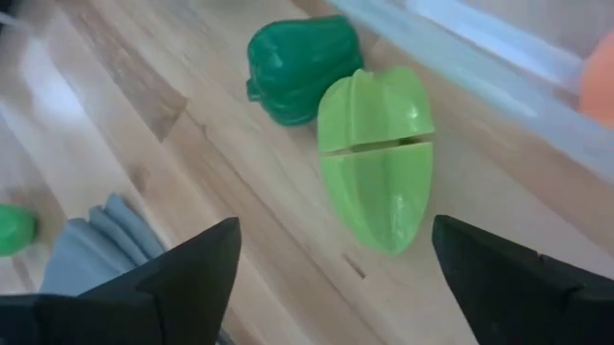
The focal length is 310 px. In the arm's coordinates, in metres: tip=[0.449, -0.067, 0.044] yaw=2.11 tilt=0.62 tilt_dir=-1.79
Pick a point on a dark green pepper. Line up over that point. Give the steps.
Dark green pepper: pixel (302, 66)
Where the gripper would land: (356, 221)
Gap right in the image ≈ -0.022 m
Gap up in the image ≈ 0.066 m
Image right, in the arm's axes = (cos(yaw), sin(yaw)) = (cos(2.11), sin(2.11)) = (-0.513, 0.858)
Image up, in the arm's axes = (-sin(yaw), cos(yaw)) = (-0.858, -0.513)
Move = gap right · image right + gap up · image up = -0.022 · (-0.513, 0.858) + 0.066 · (-0.858, -0.513) = (-0.045, -0.053) m
Target = tip + move = (0.449, -0.067) + (-0.045, -0.053) = (0.404, -0.120) m
Length of the move = √((-0.045)² + (-0.053)²) = 0.070 m
Lined up before the move (within 0.02 m)? 0.070 ≥ 0.02, so no
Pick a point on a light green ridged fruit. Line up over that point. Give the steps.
Light green ridged fruit: pixel (378, 168)
Where the gripper would land: (356, 221)
Gap right in the image ≈ 0.009 m
Gap up in the image ≈ 0.021 m
Image right, in the arm's axes = (cos(yaw), sin(yaw)) = (cos(2.11), sin(2.11)) = (-0.513, 0.858)
Image up, in the arm's axes = (-sin(yaw), cos(yaw)) = (-0.858, -0.513)
Move = gap right · image right + gap up · image up = 0.009 · (-0.513, 0.858) + 0.021 · (-0.858, -0.513) = (-0.023, -0.003) m
Target = tip + move = (0.449, -0.067) + (-0.023, -0.003) = (0.426, -0.070) m
Length of the move = √((-0.023)² + (-0.003)²) = 0.023 m
Lined up before the move (within 0.02 m)? 0.023 ≥ 0.02, so no
